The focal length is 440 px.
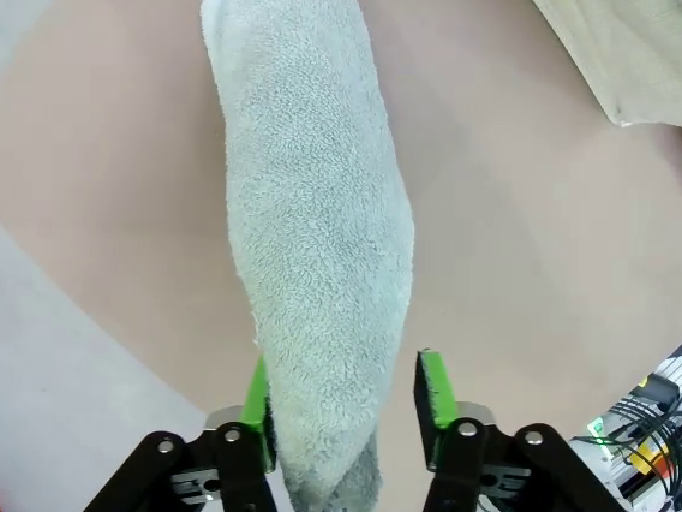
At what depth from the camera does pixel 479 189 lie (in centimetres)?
27.7

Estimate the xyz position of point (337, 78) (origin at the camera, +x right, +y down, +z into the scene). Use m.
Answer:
(-0.001, -0.068, 0.158)

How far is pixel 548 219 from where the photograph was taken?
289 mm

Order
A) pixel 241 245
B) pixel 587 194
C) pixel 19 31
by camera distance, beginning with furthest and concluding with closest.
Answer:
pixel 587 194 → pixel 19 31 → pixel 241 245

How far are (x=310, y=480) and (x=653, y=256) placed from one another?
0.355 meters

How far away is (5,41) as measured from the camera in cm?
20.8

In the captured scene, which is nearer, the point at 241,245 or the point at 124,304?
the point at 241,245

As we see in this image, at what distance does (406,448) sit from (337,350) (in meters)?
0.301

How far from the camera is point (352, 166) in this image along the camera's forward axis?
14.2cm

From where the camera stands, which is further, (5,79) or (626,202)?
(626,202)

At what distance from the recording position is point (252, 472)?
89 mm

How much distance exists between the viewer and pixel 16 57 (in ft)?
0.702

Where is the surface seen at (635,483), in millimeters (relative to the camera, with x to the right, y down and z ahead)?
(603, 461, 653)

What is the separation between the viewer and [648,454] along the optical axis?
570mm

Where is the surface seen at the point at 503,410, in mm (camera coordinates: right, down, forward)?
(148, 140, 360)

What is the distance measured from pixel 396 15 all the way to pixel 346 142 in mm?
138

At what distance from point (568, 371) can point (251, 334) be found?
280mm

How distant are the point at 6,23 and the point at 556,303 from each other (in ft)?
1.519

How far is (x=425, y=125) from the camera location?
0.847ft

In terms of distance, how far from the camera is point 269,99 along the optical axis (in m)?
0.152

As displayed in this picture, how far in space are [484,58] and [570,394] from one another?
1.019ft

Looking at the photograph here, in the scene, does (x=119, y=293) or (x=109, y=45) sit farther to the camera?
(x=119, y=293)

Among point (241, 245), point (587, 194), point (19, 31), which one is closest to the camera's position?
point (241, 245)
